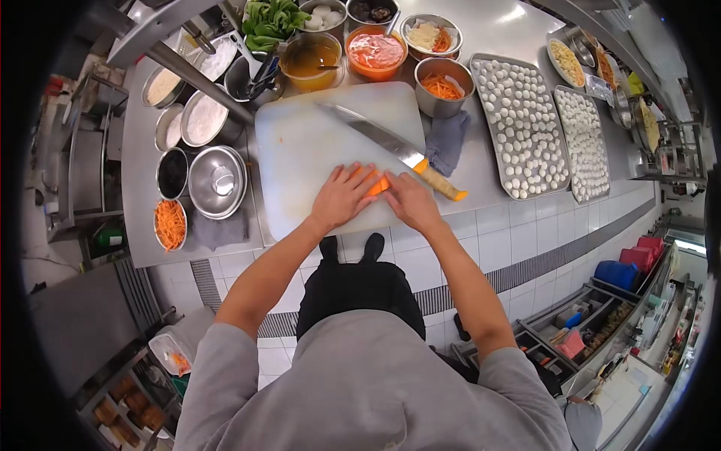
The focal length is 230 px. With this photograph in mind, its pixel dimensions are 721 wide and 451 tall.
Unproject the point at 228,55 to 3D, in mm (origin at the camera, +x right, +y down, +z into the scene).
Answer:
(-366, -424, 391)

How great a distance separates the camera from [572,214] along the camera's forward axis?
1.487 metres

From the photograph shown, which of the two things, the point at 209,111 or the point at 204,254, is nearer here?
the point at 209,111

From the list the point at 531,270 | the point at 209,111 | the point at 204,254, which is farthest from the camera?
the point at 531,270

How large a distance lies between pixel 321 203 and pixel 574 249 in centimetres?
228.6

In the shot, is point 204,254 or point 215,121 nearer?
point 215,121

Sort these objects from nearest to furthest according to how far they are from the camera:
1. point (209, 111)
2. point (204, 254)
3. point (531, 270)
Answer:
point (209, 111)
point (204, 254)
point (531, 270)

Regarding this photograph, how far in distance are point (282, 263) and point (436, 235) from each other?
288 mm

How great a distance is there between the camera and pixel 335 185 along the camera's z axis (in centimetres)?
46.6

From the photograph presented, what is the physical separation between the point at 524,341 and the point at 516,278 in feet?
1.753

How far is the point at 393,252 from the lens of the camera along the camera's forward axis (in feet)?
4.580

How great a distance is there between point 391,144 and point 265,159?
0.293m

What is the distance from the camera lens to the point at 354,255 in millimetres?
1374

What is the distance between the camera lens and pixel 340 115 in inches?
19.13

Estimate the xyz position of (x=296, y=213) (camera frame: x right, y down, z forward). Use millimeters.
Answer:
(-170, -16, 508)

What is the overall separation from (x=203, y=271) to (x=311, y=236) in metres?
1.415

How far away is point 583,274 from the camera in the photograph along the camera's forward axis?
59.46 inches

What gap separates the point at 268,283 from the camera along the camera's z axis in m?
0.337

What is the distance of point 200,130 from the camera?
428 millimetres

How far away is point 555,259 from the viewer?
1516 millimetres

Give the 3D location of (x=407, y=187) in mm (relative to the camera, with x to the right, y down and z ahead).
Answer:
(71, -65, 449)

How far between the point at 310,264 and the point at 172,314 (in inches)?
53.85
